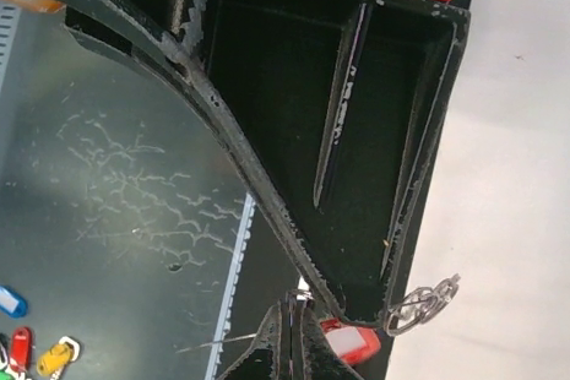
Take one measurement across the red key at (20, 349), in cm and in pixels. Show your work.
Real size ≈ 4.8 cm
Endpoints: (17, 371), (24, 327)
Size in the image = √((24 − 17)² + (371 − 327)²) = 45 px
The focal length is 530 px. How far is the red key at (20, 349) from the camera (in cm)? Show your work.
Distance = focal length × real size ÷ size in the image = 530 × 4.8 ÷ 45 = 56.5 cm
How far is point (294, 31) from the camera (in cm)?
12.5
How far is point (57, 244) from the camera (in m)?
0.565
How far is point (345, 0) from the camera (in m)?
0.117
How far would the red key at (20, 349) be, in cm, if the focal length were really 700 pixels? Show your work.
Distance = focal length × real size ÷ size in the image = 700 × 4.8 ÷ 45 = 74.7 cm
